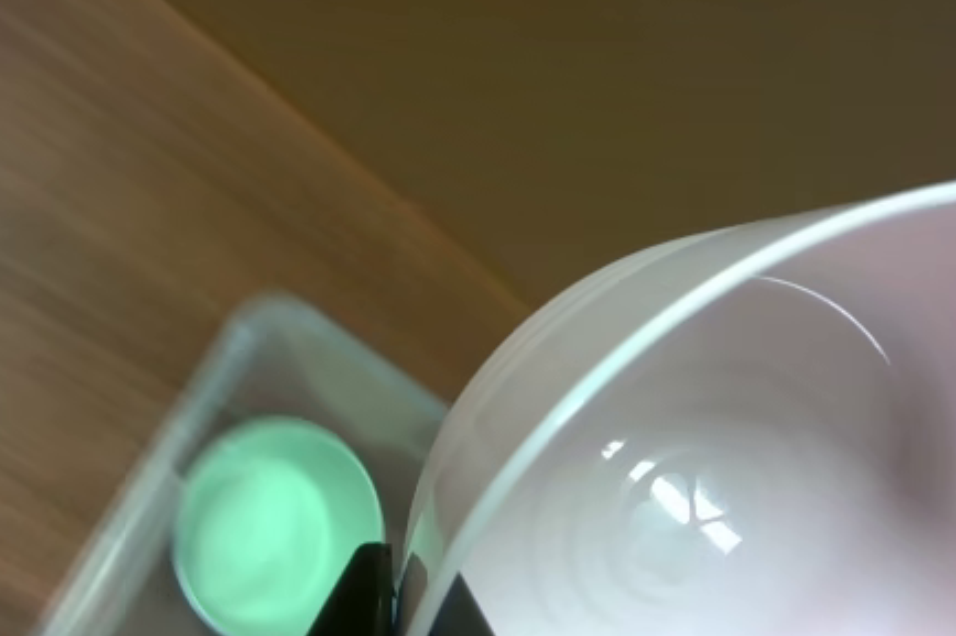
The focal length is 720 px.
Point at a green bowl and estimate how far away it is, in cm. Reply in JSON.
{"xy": [278, 513], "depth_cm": 42.2}
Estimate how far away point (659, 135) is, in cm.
45.1
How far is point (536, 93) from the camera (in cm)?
46.4
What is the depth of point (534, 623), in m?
0.136
